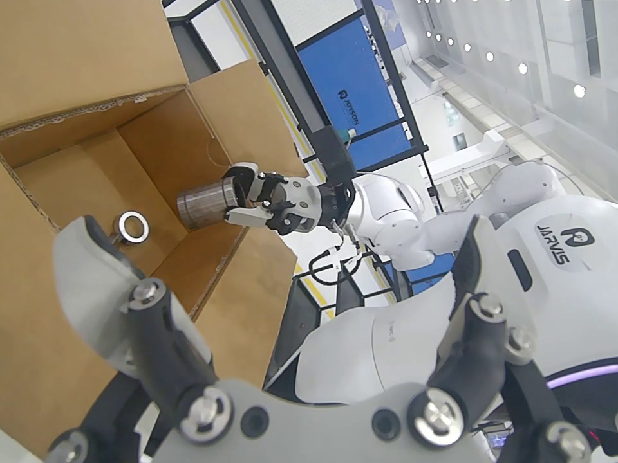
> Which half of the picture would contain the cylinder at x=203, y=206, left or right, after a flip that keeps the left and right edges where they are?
left
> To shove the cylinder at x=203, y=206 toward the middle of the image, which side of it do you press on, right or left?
left
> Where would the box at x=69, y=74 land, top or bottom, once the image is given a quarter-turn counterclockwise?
bottom
